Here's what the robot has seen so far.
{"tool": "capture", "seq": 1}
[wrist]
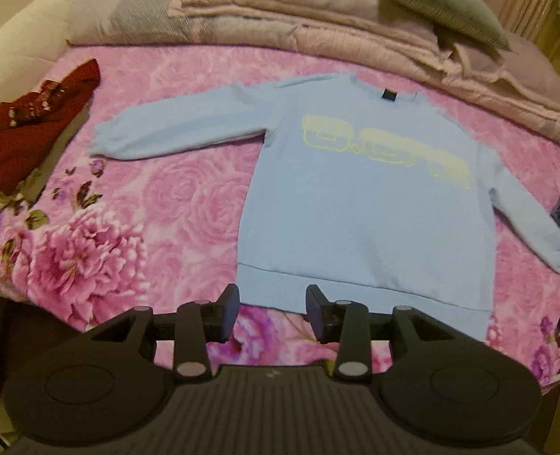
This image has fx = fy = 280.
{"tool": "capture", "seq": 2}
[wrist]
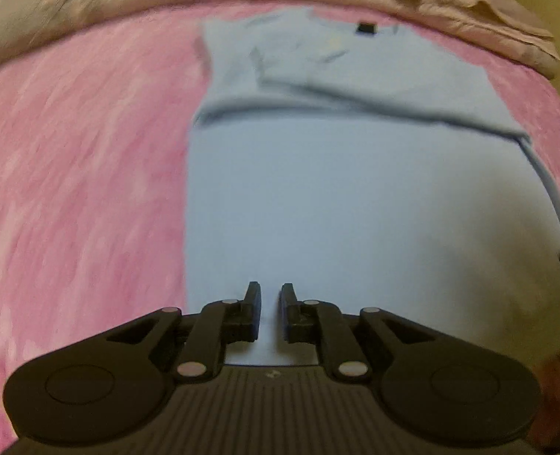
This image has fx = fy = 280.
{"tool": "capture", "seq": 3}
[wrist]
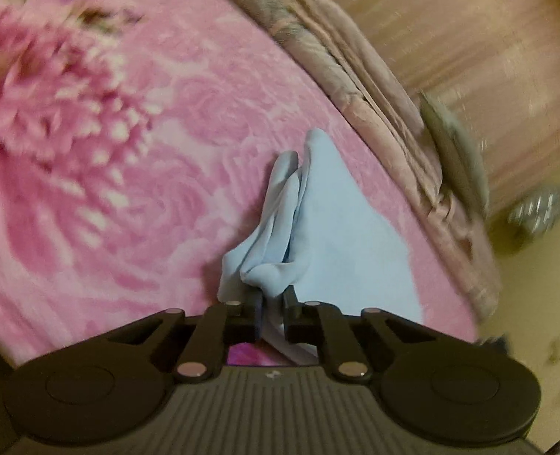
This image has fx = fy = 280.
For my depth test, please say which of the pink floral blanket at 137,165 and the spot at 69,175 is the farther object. The pink floral blanket at 137,165
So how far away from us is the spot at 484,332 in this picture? Roughly 1547 mm
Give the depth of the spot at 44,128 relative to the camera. Roughly 114 mm
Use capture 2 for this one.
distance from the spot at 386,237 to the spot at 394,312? Roughly 51 mm
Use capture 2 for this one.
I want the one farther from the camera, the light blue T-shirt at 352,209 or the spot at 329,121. The spot at 329,121
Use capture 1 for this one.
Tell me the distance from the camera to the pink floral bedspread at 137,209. Roughly 409 mm
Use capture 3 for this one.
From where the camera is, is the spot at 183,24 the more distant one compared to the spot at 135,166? Yes
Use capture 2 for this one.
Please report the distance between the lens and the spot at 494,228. Roughly 191 mm
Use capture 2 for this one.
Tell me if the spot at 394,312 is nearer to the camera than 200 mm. Yes
